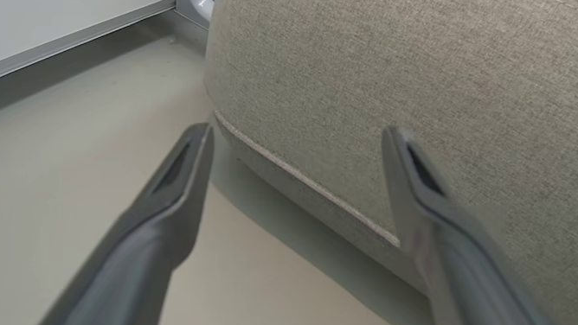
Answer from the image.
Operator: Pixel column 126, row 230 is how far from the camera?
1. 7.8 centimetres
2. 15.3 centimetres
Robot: 1
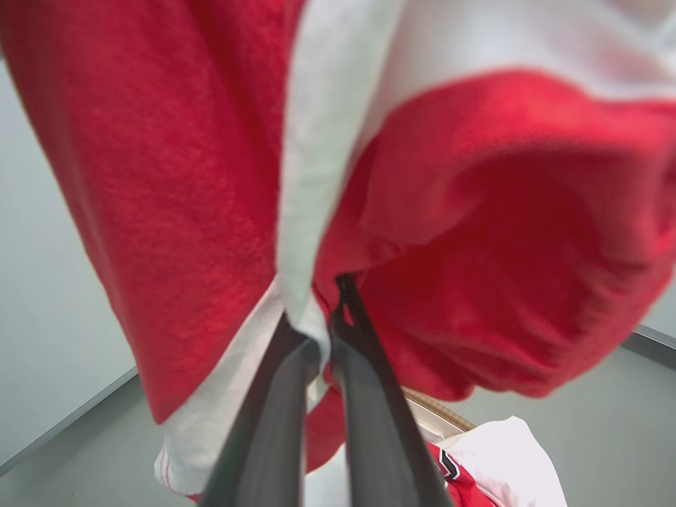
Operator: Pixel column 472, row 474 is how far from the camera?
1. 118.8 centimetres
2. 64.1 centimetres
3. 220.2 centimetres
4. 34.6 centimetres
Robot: 4
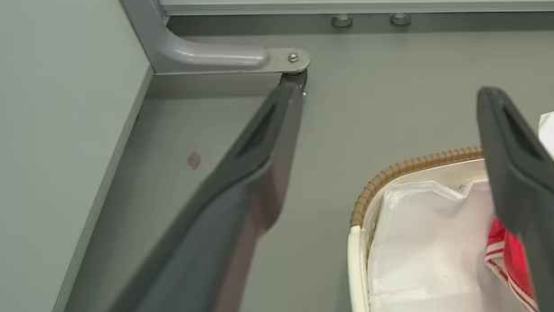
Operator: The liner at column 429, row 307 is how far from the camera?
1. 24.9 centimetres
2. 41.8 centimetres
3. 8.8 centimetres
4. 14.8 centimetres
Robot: 2
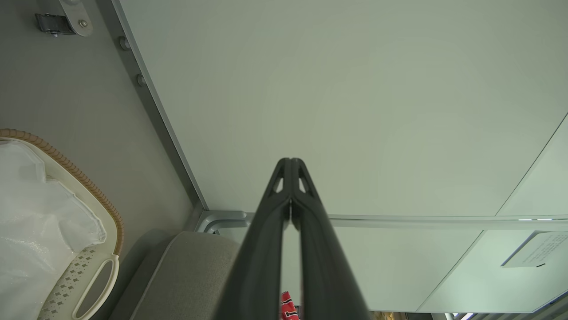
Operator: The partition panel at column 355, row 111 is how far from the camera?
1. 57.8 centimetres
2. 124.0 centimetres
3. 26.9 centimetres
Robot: 1
